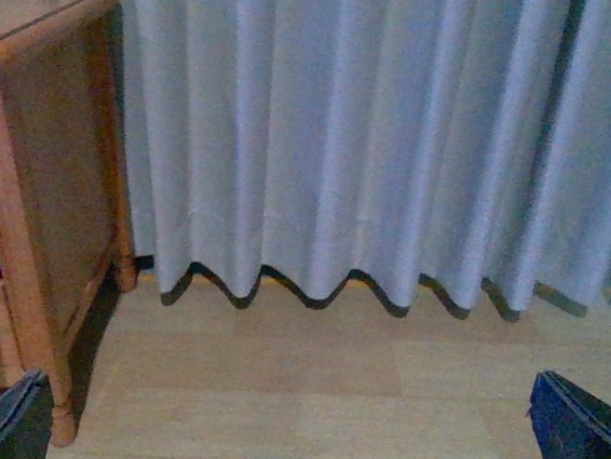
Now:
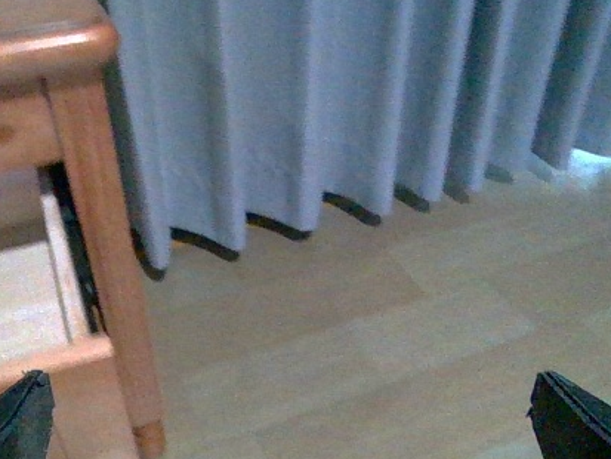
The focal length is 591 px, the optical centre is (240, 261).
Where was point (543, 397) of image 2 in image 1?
on the gripper
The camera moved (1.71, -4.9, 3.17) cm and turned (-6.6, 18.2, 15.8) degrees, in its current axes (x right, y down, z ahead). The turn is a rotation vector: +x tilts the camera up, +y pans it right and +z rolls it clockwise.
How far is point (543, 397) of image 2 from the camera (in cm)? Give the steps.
In image 1: it moves with the camera, so can't triangulate
Estimated depth ≈ 9.8 cm
